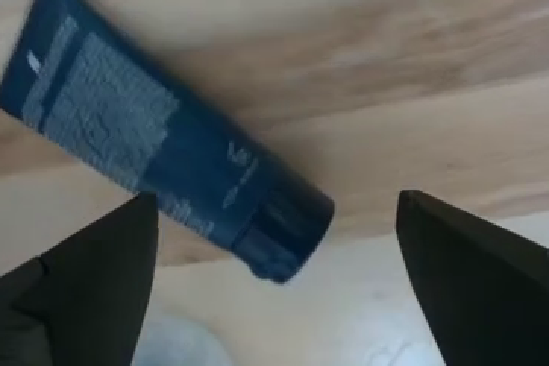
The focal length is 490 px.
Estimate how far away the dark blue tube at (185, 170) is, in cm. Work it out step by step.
True size: about 10.6 cm
Edges: (21, 34), (301, 266)
Apparent size = sqrt((301 - 21)^2 + (266 - 34)^2) = 364 px
Depth = focal length * true size / apparent size = 490 * 10.6 / 364 = 14.3 cm
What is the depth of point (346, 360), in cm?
19.0
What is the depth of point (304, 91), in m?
0.151
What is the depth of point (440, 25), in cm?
14.0
